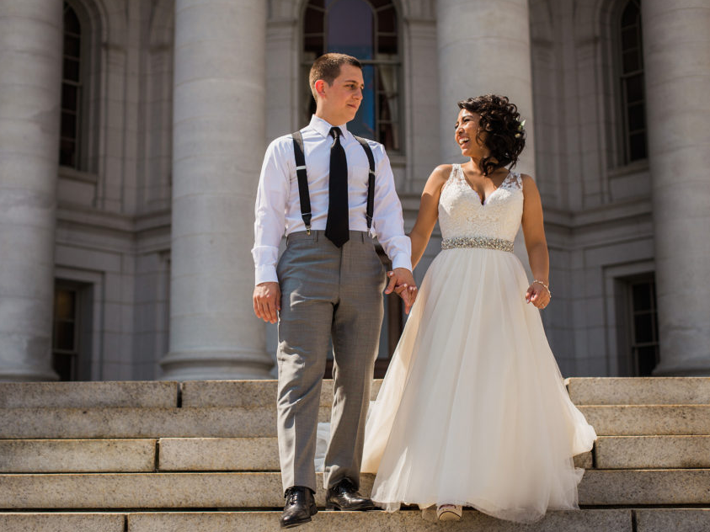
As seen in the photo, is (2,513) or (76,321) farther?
(76,321)

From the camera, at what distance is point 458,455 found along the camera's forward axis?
544cm

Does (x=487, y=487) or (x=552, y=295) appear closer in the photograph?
(x=487, y=487)

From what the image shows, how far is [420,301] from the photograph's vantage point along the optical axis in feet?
20.2

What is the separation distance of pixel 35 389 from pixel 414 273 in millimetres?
11002

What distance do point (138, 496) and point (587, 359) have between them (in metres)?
15.1

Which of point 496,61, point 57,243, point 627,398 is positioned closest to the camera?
point 627,398

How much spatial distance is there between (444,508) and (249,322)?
8.51 meters

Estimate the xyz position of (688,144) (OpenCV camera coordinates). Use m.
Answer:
(5.26, -1.92, 16.49)

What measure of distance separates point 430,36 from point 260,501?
50.5 ft

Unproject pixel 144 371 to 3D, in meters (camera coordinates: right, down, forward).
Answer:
(-4.04, 2.03, 19.73)

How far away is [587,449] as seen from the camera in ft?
19.7

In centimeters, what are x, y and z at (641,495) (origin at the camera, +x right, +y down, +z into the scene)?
(168, 135, 613)

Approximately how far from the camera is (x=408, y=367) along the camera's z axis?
599cm

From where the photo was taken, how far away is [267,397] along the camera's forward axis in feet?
28.5

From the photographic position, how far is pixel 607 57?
20.9 meters

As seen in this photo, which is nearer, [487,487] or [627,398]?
[487,487]

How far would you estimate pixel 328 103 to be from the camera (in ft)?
18.4

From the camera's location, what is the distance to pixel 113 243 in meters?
20.2

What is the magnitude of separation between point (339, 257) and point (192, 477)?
181 centimetres

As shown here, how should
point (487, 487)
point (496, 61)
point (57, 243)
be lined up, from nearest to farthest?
point (487, 487)
point (496, 61)
point (57, 243)

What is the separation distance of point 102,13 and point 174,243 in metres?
8.66

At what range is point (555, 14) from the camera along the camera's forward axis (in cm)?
2131
